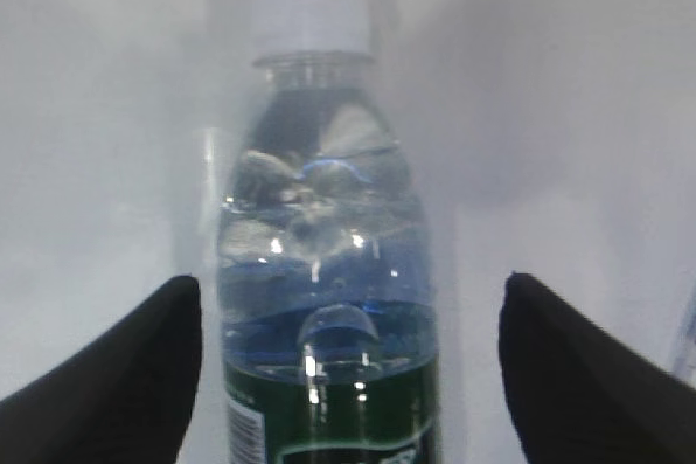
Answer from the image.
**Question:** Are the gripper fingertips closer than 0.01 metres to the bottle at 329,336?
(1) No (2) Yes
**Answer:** 1

